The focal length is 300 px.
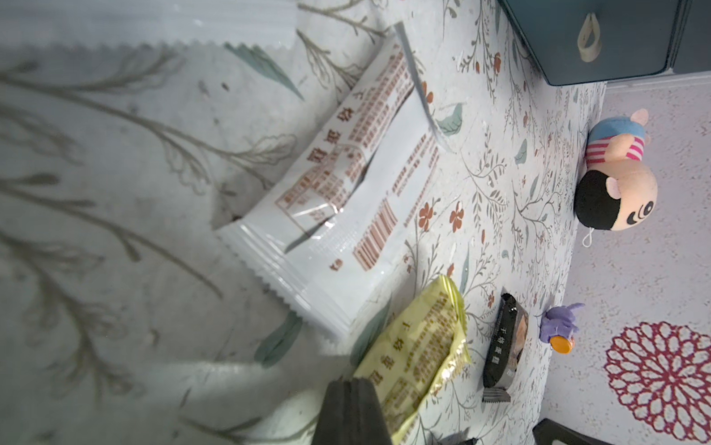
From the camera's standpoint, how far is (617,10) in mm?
162

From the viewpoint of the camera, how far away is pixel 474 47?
0.156m

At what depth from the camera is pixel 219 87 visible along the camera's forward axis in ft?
0.219

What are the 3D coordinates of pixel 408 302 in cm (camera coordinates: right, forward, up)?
(2.4, 13.8, -3.5)

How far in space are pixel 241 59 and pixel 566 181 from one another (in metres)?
0.469

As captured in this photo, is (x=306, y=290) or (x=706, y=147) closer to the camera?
(x=306, y=290)

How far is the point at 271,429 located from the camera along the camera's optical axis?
87 millimetres

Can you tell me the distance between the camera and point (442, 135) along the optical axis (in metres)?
0.140

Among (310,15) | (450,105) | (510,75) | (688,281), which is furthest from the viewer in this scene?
(688,281)

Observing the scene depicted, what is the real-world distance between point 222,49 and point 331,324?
74 mm

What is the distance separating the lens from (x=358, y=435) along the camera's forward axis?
0.068 metres

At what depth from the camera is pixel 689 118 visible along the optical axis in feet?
1.794

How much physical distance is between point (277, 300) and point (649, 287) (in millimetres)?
717

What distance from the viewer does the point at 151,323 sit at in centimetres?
6.2

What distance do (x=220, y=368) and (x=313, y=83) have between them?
0.243 ft

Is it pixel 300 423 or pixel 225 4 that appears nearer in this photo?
pixel 225 4

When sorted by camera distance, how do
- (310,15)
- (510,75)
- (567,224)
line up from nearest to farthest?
(310,15)
(510,75)
(567,224)

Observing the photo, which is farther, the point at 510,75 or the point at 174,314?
the point at 510,75

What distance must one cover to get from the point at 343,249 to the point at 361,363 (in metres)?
0.056

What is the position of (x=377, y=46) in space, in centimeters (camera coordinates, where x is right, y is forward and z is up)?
(0.7, 10.2, 5.5)

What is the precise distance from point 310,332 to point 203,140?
6.1cm

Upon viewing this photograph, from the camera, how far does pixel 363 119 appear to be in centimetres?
8.6

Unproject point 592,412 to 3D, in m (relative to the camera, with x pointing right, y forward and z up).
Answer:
(0.439, 0.549, -0.329)
